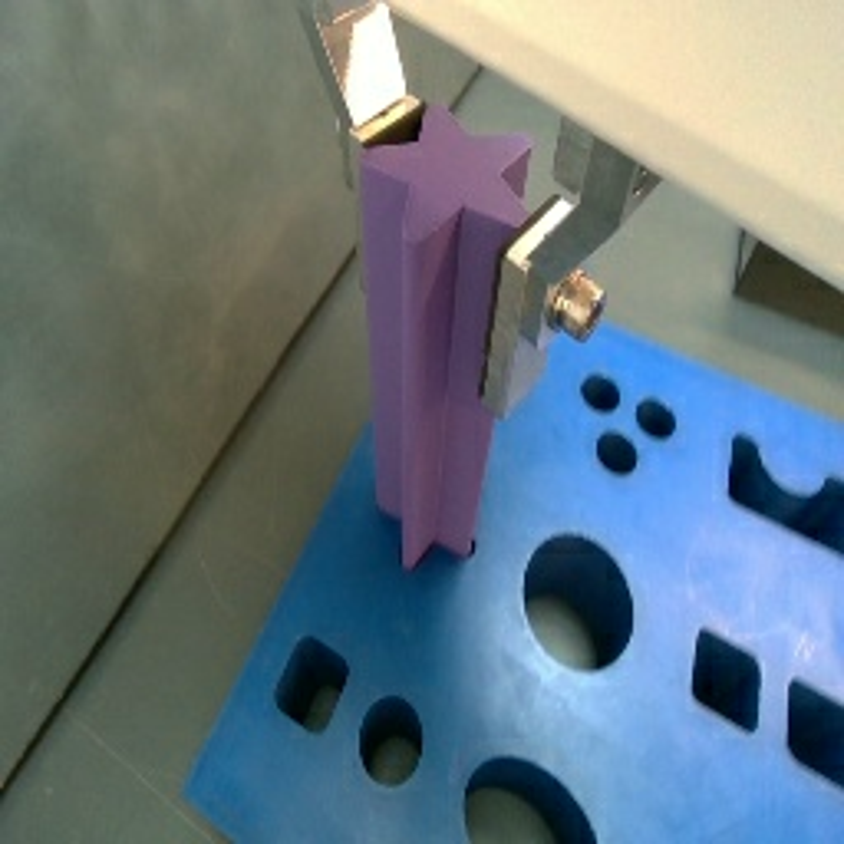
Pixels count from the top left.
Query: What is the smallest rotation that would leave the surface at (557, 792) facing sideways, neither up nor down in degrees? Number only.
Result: 4
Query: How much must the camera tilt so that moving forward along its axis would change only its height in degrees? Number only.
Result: 37
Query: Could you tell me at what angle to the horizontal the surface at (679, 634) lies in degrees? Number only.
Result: 0
